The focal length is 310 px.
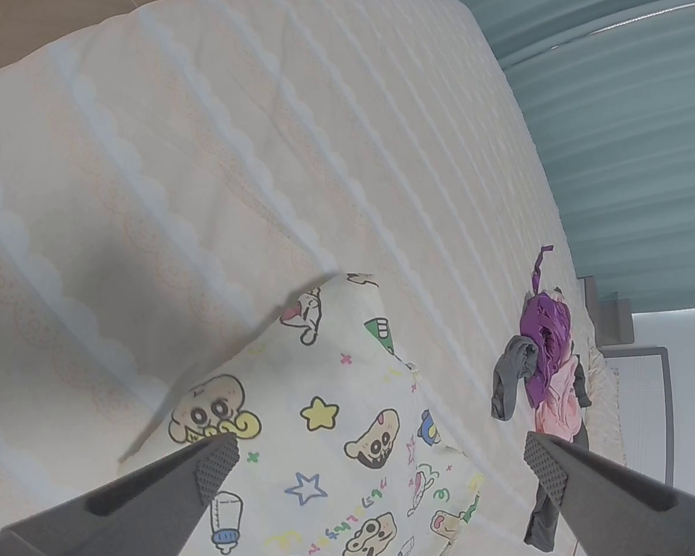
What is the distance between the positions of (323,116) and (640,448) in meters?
1.900

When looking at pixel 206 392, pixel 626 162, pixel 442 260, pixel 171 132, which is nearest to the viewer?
pixel 206 392

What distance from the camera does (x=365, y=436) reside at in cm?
18.6

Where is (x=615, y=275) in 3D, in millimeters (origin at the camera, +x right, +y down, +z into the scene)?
(1633, -36, 1463)

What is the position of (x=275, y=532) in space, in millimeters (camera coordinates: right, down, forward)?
(-46, 147, 144)

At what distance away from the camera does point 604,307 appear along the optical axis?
164.7cm

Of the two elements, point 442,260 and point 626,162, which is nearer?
point 442,260

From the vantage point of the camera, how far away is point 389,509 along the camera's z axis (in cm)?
19.1

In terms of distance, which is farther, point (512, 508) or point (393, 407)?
point (512, 508)

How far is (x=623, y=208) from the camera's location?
1.165m

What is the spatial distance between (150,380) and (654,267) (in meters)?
2.197

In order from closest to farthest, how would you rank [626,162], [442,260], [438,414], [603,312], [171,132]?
[171,132] → [438,414] → [442,260] → [626,162] → [603,312]

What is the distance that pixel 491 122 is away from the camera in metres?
0.629

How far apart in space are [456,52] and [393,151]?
1.592 ft

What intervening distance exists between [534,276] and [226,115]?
69.2 centimetres

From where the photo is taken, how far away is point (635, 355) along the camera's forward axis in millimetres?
1317

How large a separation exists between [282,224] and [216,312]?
0.083 meters

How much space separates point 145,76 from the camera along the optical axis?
0.554ft

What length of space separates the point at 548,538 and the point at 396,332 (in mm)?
690

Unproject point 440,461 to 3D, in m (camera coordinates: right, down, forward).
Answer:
(0.087, 0.178, 0.257)

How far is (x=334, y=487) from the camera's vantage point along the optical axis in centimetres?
16.9

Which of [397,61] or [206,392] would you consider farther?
[397,61]

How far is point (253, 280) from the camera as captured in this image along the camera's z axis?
0.206 m
